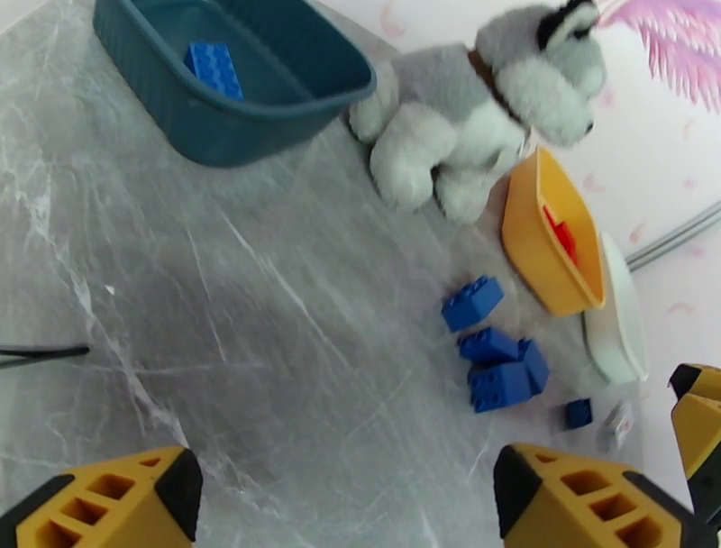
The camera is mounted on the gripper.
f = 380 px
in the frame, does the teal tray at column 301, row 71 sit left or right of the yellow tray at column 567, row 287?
left
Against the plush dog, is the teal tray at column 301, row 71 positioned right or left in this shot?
left
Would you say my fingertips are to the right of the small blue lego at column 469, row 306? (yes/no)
no
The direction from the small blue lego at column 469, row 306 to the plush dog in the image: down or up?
up
